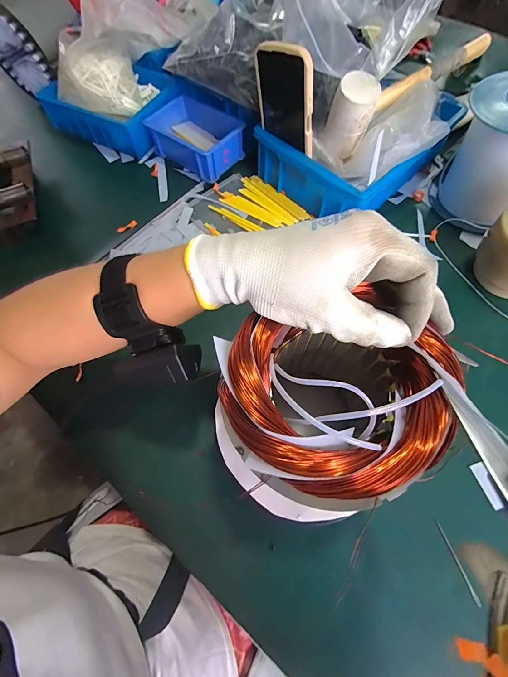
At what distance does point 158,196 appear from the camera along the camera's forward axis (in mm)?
494

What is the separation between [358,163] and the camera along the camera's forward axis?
1.410 feet

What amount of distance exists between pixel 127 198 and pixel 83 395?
1.059 feet

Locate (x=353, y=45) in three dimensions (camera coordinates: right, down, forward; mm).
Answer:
(126, -372, 392)

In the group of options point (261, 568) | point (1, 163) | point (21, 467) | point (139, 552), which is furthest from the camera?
point (21, 467)

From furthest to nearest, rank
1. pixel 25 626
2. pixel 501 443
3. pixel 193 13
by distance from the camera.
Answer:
pixel 193 13
pixel 25 626
pixel 501 443

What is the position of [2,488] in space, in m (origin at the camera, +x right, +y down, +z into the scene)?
(-0.855, 0.512, 1.055)

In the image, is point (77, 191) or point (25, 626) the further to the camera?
point (77, 191)

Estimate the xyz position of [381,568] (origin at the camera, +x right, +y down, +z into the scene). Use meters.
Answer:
(0.124, 0.224, 0.301)

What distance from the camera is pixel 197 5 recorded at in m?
0.566

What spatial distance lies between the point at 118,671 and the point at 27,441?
3.765 feet

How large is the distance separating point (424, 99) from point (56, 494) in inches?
52.48

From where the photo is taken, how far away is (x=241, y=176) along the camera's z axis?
52.1 cm

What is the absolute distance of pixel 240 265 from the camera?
18.5 cm

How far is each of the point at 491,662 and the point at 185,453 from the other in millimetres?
280

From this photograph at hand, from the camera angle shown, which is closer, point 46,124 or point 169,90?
point 169,90

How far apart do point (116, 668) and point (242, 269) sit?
30.4 cm

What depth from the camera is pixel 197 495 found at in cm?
32.4

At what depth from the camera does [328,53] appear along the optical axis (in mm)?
374

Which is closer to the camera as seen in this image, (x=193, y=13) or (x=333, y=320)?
(x=333, y=320)

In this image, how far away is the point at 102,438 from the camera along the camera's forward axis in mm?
353

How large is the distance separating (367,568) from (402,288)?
0.285 metres

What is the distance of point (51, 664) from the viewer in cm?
18.4
